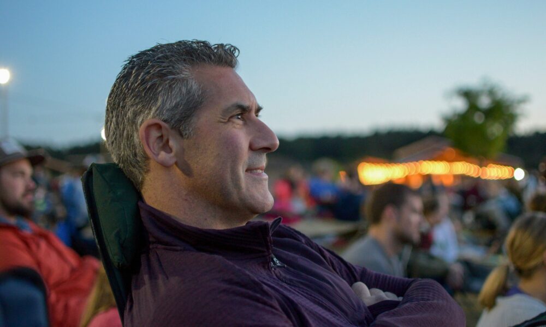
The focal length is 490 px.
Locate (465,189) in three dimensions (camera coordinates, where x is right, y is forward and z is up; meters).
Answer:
(6.07, 15.34, -0.82)

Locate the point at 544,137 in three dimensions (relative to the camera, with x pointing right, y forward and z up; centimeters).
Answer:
(511, 917, 49)

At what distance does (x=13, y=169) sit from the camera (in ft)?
12.6

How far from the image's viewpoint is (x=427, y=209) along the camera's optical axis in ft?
21.5

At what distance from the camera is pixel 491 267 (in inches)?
240

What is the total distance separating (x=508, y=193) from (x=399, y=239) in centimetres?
737

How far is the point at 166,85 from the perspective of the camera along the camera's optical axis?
1.55m

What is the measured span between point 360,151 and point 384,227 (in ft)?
219

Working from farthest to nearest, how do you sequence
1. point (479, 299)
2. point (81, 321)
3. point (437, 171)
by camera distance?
point (437, 171) > point (479, 299) > point (81, 321)

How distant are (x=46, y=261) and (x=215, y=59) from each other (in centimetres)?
222

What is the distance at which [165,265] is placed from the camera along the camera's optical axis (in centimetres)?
137

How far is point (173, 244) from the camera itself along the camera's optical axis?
1.42 meters

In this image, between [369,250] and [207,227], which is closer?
[207,227]

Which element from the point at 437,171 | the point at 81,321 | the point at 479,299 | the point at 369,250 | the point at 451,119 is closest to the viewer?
the point at 81,321

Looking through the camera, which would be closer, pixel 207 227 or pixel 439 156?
pixel 207 227

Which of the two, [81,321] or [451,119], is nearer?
[81,321]

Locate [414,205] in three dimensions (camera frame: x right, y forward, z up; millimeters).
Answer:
(1306, 4488, -390)

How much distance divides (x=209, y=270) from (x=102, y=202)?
1.69ft

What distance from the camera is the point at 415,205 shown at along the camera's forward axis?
450cm

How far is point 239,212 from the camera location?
5.06ft

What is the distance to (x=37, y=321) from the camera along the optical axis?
2221 millimetres

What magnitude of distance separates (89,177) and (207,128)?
479 mm

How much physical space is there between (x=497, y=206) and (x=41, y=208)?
9607 millimetres
